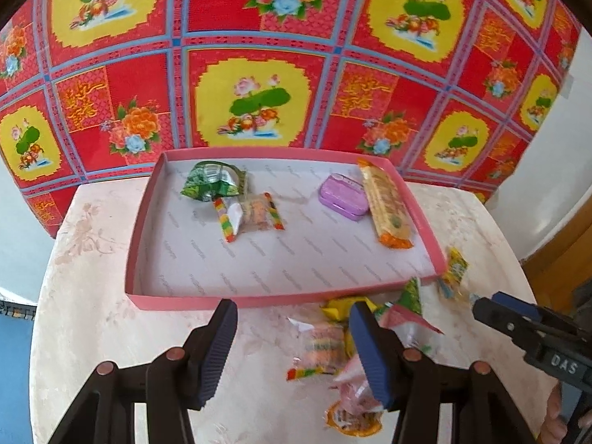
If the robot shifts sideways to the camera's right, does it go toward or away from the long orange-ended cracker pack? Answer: Toward.
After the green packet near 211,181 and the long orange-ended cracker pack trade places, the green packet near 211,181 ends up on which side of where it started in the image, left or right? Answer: Right.
